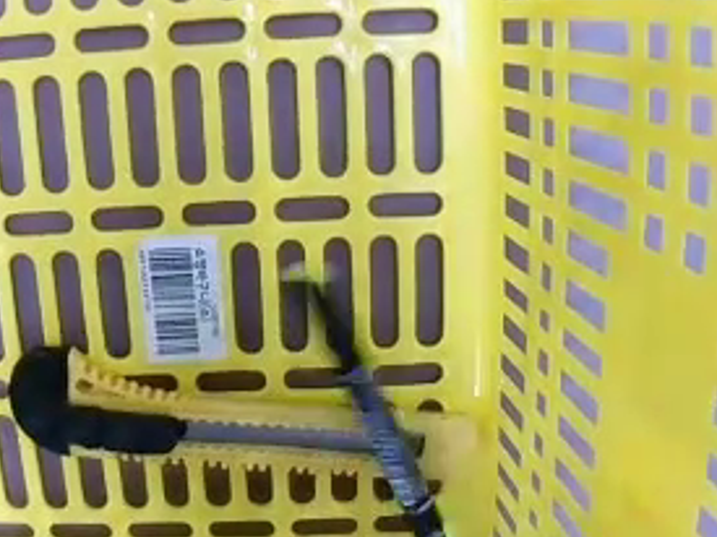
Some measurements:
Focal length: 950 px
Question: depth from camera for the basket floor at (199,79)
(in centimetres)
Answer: About 26.6 centimetres from the camera.

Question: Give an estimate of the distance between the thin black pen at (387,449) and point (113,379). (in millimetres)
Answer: It's about 86 millimetres.

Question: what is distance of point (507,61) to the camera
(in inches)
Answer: 9.9 inches, roughly.

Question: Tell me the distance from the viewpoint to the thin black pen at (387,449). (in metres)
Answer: 0.285 metres.

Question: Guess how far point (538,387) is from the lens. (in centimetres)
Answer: 25.2 centimetres, roughly.

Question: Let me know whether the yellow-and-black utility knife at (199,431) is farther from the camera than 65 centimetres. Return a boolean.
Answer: false

